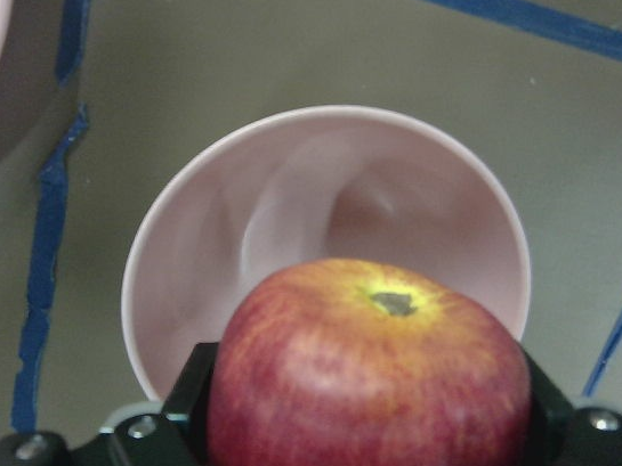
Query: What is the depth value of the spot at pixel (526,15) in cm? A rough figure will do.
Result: The spot at pixel (526,15) lies at roughly 19 centimeters from the camera.
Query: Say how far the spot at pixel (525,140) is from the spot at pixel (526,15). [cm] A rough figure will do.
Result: In the real scene, the spot at pixel (525,140) and the spot at pixel (526,15) are separated by 5 centimeters, point to point.
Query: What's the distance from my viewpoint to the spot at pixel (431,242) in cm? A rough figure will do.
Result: Looking through the camera, the spot at pixel (431,242) is about 21 centimeters away.
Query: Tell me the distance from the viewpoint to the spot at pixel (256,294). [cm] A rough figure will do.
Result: Measured from the camera, the spot at pixel (256,294) is 13 centimeters away.
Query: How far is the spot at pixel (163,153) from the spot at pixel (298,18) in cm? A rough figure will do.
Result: The vector from the spot at pixel (163,153) to the spot at pixel (298,18) has a length of 7 centimeters.
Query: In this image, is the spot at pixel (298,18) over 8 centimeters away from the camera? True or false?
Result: True
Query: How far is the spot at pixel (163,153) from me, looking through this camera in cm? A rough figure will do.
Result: Measured from the camera, the spot at pixel (163,153) is 19 centimeters away.
